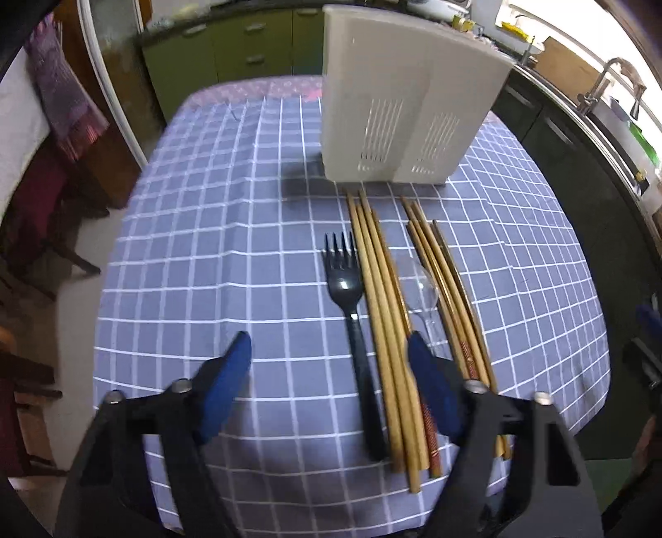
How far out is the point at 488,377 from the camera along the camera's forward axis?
0.539ft

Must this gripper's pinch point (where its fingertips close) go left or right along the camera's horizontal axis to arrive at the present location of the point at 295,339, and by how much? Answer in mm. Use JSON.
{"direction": "left", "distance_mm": 23}

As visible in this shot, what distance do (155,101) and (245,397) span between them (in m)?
1.77

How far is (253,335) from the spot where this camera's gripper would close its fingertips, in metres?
0.07

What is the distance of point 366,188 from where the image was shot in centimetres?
23.6

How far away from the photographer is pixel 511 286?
0.662ft

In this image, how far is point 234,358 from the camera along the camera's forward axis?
0.301 feet

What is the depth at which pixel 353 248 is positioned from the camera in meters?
0.21

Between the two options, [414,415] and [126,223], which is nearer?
[414,415]

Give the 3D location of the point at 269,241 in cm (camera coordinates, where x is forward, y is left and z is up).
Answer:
(20.4, 4.8, 2.4)

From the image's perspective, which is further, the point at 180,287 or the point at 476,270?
the point at 476,270

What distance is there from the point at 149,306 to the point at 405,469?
23.5 centimetres

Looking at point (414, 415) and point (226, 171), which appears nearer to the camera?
point (414, 415)

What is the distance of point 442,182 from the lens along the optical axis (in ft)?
0.80

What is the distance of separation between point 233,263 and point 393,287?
12.7 centimetres

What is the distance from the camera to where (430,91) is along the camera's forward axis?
0.14m

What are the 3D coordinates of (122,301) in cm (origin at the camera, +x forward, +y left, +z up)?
(17.1, 18.3, -2.7)

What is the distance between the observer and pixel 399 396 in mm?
156

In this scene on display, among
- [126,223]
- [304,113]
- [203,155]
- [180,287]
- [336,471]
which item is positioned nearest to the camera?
[336,471]

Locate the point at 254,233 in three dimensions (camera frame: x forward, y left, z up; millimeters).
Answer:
(207, 62, 32)

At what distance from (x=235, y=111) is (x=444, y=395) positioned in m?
0.39

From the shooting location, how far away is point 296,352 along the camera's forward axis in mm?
169

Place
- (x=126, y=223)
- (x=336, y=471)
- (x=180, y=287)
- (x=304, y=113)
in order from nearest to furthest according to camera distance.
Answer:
(x=336, y=471) → (x=180, y=287) → (x=126, y=223) → (x=304, y=113)

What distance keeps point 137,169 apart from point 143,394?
4.122 ft

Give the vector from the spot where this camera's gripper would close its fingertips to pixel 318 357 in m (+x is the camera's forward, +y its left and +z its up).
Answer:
(0.038, 0.007, -0.025)

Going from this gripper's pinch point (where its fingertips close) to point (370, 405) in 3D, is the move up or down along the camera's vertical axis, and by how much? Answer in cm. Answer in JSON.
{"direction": "down", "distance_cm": 5.7}

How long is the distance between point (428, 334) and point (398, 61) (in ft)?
0.65
